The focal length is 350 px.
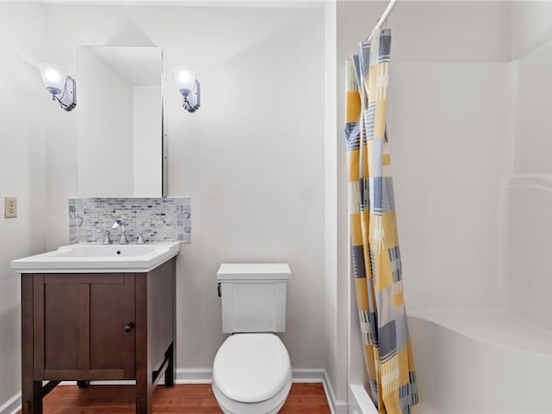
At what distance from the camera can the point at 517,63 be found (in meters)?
1.71

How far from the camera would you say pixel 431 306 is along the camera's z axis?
5.65 feet

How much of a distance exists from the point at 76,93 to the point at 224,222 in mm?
1161

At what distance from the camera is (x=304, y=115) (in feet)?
7.14

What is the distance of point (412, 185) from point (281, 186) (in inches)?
30.7

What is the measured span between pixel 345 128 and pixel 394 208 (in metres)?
0.44

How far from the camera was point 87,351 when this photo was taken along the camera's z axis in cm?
160

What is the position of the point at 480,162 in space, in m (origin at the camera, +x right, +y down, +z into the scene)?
(0.99, -0.21, 1.73)

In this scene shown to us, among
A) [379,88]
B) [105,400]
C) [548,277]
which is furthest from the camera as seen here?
[105,400]

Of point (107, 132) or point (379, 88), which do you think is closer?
point (379, 88)

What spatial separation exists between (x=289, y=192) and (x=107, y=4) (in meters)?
1.59

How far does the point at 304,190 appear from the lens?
218 centimetres

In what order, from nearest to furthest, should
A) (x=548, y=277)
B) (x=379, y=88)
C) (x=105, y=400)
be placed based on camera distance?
(x=379, y=88)
(x=548, y=277)
(x=105, y=400)

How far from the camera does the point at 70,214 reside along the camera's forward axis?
2135 mm

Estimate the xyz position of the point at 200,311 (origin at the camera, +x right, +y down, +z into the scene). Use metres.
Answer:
(-0.47, 0.65, 2.18)

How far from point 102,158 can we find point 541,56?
2.32 meters

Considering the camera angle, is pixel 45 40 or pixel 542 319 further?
pixel 45 40

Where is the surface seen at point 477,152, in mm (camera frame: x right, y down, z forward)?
(970, -265, 1731)

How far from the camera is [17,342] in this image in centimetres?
190

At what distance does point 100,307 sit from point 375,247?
1.26 m

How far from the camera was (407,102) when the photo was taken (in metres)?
1.70

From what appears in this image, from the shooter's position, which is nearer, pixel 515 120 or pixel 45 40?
pixel 515 120

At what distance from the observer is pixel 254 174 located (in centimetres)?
218
